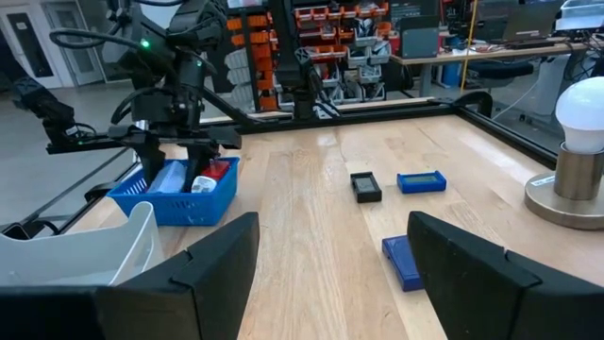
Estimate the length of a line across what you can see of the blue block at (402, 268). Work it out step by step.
Actual size ≈ 5.7 cm
Edge pixels: (392, 237), (410, 290)
Size in the image = √((410 - 392)² + (290 - 237)²) = 56 px
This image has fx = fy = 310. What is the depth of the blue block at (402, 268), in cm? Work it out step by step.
Distance from the camera = focal length · actual size / size in the image = 310 · 5.7 / 56 = 31.6 cm
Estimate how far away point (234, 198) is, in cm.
46.6
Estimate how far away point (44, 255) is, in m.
0.32
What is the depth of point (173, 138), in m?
0.41
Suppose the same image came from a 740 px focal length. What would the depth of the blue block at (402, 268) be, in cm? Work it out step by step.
Distance from the camera = focal length · actual size / size in the image = 740 · 5.7 / 56 = 75.3 cm
